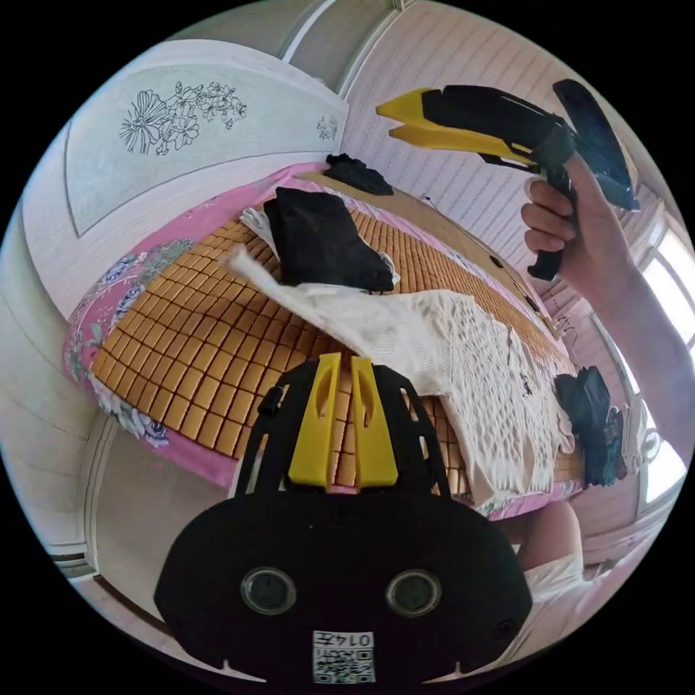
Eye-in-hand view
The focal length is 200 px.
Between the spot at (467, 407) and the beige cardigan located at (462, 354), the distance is 13.8 cm.
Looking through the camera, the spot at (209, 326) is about 25.3 cm away.
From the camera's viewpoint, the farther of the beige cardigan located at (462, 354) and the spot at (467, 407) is the beige cardigan located at (462, 354).
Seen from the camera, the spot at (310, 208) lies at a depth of 41.6 cm.
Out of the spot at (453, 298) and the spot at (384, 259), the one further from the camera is the spot at (453, 298).
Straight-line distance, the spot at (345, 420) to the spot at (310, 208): 47.7 cm.
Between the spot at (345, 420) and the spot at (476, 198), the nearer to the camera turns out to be the spot at (345, 420).
